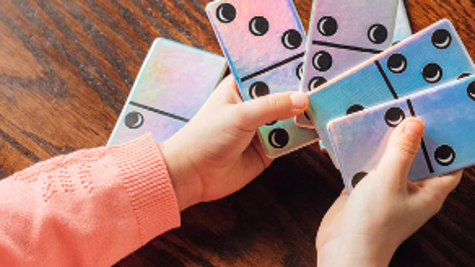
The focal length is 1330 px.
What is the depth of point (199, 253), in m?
0.727
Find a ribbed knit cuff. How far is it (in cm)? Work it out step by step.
Location: (148, 186)
Endpoints: (134, 140), (161, 231)
Span in the image = sqrt((161 - 134)^2 + (231 - 140)^2) = 95 px
Physical span ≈ 5.2 cm
Depth = focal length * physical span / span in the image = 1330 * 5.2 / 95 = 72.8 cm
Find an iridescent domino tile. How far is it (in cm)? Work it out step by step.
Location: (168, 91)
Endpoints: (111, 145), (205, 51)
Span in the image = sqrt((205 - 111)^2 + (145 - 51)^2) = 133 px
Physical span ≈ 7.7 cm
Depth = focal length * physical span / span in the image = 1330 * 7.7 / 133 = 77.0 cm
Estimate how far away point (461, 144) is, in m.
0.713
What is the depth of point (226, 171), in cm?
73.2
